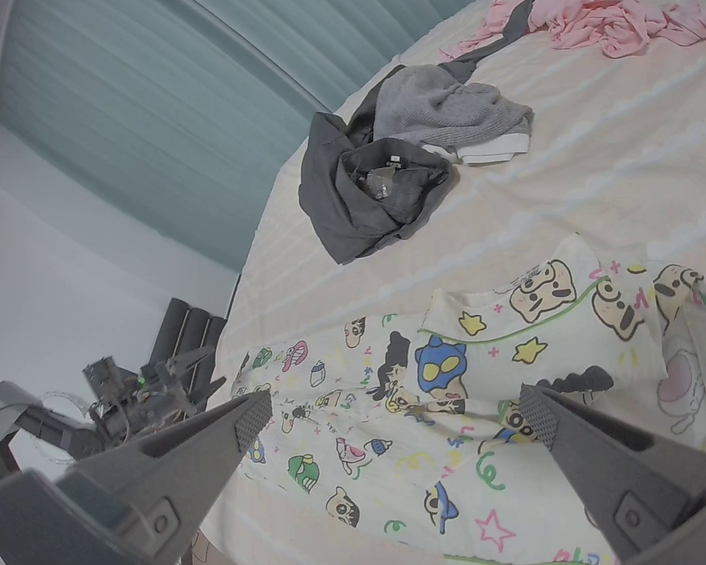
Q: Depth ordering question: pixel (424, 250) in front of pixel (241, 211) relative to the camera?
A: yes
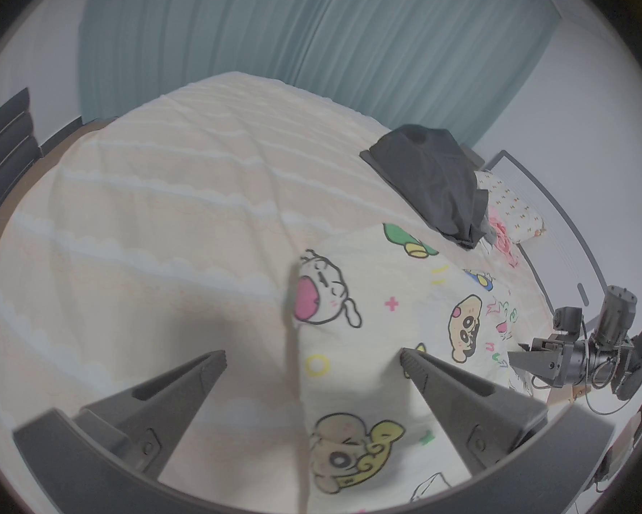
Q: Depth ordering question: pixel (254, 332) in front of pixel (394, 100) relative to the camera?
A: yes
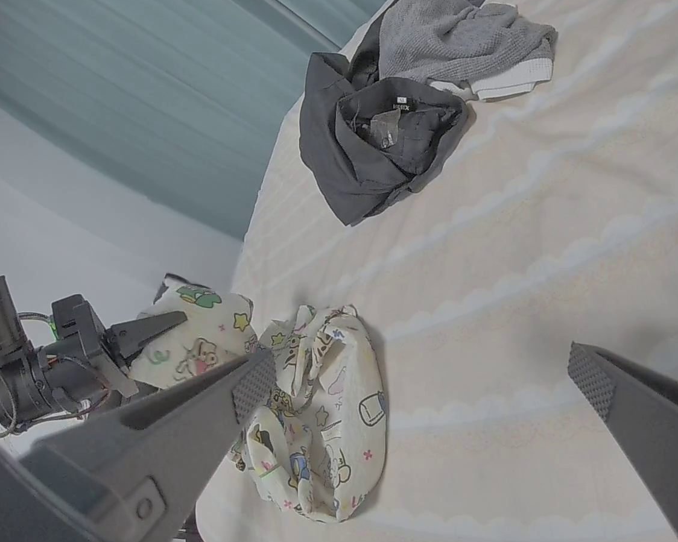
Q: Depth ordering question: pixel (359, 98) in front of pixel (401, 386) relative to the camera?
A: no
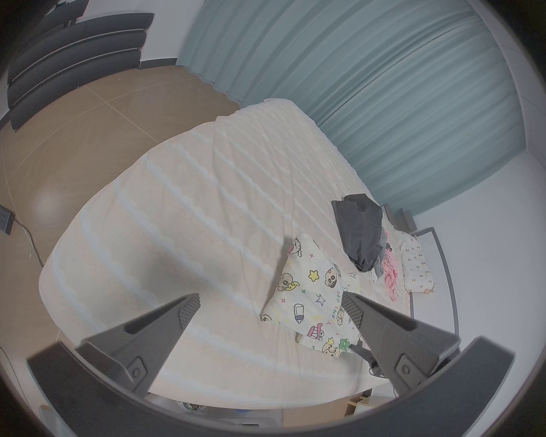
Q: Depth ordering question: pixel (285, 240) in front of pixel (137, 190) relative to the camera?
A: no
